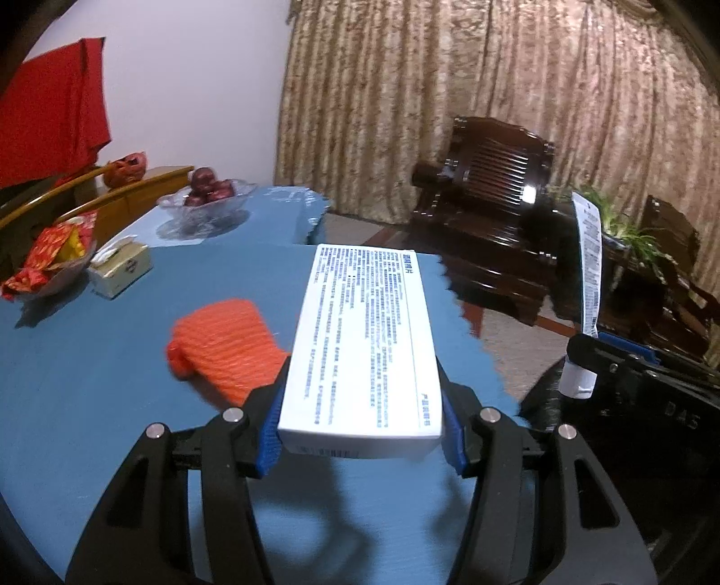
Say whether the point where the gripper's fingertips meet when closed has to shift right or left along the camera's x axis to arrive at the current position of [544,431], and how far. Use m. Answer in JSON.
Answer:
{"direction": "right", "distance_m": 0.059}

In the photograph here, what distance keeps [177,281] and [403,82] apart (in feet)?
7.00

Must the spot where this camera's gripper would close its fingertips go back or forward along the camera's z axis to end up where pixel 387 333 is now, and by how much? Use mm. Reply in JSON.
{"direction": "back", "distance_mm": 24}

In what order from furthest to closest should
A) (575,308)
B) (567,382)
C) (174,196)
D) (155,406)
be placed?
(575,308) > (174,196) > (155,406) > (567,382)

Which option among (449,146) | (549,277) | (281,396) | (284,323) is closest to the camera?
(281,396)

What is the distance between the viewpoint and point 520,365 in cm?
101.0

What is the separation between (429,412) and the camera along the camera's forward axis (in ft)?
0.28

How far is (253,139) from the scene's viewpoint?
6.454 feet

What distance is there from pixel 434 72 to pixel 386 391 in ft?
7.40

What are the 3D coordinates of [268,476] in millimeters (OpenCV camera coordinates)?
(-79, 154, 189)

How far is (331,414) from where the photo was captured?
0.269ft

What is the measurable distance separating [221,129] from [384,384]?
2250mm

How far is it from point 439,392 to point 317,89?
8.485 ft

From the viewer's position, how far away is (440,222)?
127.2 centimetres

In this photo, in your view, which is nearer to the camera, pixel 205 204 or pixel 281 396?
pixel 281 396

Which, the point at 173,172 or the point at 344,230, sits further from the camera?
the point at 344,230

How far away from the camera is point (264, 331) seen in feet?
0.93

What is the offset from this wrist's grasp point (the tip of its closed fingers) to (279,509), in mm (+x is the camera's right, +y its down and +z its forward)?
(-66, 137, 35)

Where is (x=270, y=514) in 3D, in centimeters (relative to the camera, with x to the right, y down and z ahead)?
(-7.3, 17.4, 16.0)

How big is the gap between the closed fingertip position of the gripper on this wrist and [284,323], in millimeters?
247

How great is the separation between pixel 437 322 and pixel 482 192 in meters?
1.55

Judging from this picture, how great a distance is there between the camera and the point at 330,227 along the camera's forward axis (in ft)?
6.85

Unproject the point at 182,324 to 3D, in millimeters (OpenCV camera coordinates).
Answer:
(-176, 29, 230)

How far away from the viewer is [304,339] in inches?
4.00

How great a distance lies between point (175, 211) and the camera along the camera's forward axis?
518 mm

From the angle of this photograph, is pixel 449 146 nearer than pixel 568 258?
No

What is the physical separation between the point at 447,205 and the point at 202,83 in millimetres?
1903
